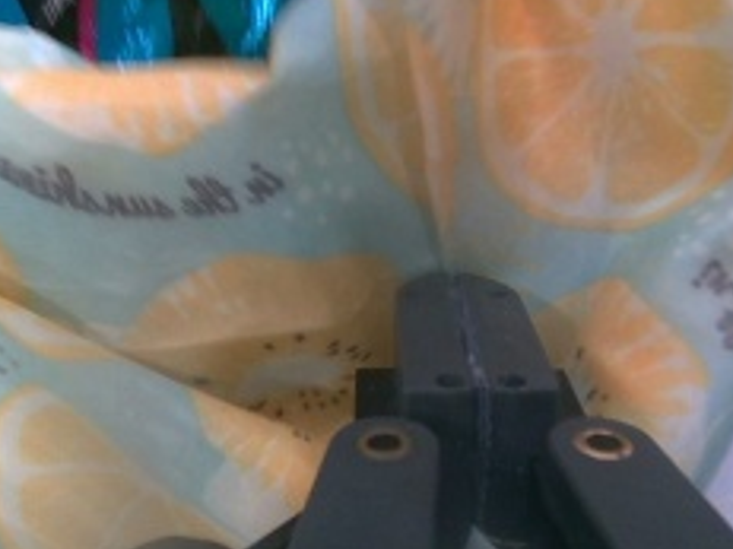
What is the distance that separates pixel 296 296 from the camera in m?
0.101

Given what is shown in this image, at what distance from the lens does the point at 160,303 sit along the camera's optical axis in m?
0.118

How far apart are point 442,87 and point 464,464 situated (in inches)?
1.92

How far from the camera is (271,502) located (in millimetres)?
87

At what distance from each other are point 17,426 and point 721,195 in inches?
3.82

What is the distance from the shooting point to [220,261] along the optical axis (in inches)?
4.63

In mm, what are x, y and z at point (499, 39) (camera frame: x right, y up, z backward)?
(18, 31, -91)

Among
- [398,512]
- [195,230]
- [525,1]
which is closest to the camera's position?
[398,512]

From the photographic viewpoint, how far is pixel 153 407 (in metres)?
0.091

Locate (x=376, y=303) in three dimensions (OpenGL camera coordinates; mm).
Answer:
(2, -4, -104)

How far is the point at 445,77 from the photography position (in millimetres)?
92

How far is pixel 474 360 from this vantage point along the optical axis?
8.2 centimetres

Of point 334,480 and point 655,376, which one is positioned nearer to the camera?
point 334,480

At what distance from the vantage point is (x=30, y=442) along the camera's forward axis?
0.085 m

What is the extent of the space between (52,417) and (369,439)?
0.043 metres

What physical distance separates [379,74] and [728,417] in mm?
69

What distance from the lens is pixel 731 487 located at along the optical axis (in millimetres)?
98

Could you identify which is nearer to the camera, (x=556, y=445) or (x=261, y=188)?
(x=556, y=445)

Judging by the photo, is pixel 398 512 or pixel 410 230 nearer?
pixel 398 512

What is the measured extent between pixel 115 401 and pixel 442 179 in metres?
0.053

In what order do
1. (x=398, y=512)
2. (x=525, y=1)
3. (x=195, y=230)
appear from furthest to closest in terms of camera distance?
(x=195, y=230) > (x=525, y=1) > (x=398, y=512)

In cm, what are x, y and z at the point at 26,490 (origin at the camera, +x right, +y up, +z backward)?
(-4.1, -2.6, -8.4)

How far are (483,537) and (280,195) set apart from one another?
0.054m
